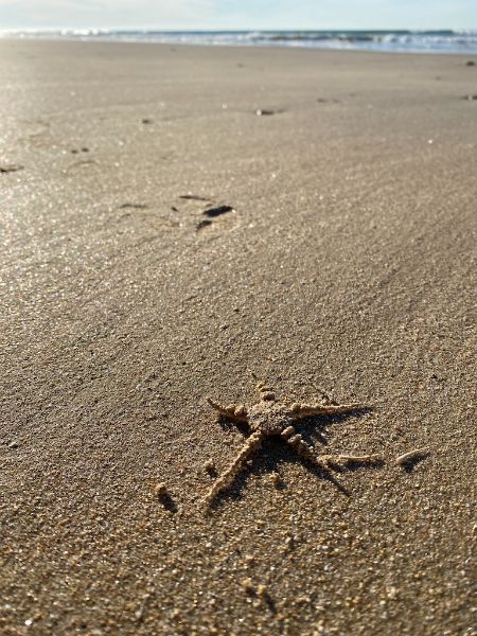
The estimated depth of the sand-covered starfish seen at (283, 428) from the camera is 0.459 m.
